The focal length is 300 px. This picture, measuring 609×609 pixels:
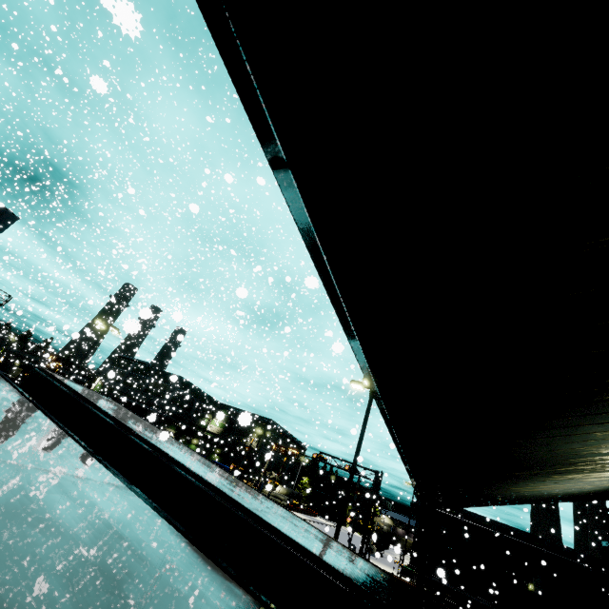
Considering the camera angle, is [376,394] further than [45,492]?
Yes

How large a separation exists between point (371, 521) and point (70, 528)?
1480 inches

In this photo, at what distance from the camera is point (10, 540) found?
125 cm

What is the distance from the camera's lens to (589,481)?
7766 millimetres

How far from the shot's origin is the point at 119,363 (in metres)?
75.9

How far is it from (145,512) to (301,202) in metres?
2.50

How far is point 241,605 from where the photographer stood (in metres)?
1.71

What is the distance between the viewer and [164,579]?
5.10 ft

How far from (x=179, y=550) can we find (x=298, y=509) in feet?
253

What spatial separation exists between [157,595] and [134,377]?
8177 cm

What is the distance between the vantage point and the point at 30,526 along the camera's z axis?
141cm

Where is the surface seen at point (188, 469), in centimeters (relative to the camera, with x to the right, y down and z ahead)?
(-194, 276, 510)

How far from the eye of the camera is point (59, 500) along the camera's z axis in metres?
1.79

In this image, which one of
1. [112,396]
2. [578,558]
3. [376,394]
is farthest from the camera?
[112,396]

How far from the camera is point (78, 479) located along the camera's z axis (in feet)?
7.32

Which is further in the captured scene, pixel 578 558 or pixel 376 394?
pixel 578 558

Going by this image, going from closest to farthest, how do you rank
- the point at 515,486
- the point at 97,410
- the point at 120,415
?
the point at 97,410, the point at 120,415, the point at 515,486

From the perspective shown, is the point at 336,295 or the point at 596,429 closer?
the point at 336,295

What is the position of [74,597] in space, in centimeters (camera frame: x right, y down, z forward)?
(-86, 109, 114)

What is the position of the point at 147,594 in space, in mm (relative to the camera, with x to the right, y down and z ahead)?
(-711, 1308, 1375)

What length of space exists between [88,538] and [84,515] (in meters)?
0.26

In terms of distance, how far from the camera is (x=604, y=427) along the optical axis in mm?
4309

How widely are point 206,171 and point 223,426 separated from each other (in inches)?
3006
